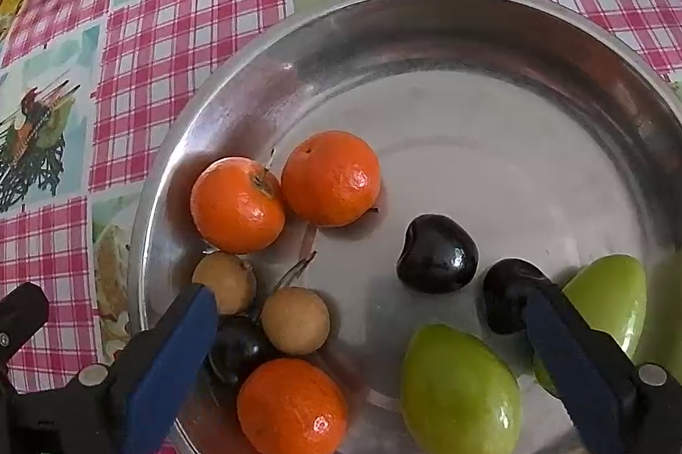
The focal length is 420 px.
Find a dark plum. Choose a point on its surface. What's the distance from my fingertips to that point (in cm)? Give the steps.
Where the fingertips would meet: pixel (372, 289), depth ≈ 12.9 cm
Dark plum: pixel (437, 260), depth ≈ 14.1 cm
Forward = object depth - fingertip depth = 14.1 - 12.9 = 1.2 cm
Right of the fingertips ≈ 2.2 cm
Down from the fingertips ≈ -0.7 cm
Total distance = √(forward² + right² + down²) = √(1.2² + 2.2² + (-0.7)²) = 2.6 cm
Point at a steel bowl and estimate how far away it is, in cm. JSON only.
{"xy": [506, 115], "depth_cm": 17.5}
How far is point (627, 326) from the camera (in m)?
0.116
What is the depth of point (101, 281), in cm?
17.5
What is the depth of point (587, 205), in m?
0.160
